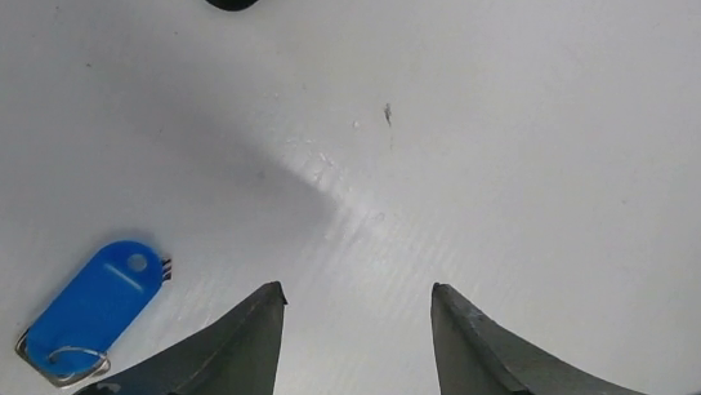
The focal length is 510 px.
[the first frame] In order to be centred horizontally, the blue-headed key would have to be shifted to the right.
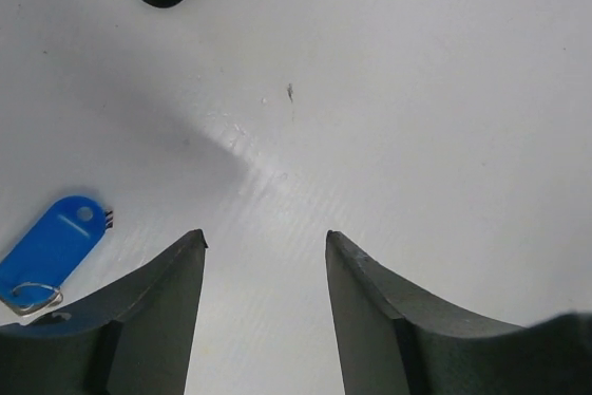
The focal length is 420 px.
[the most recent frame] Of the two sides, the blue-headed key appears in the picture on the left.
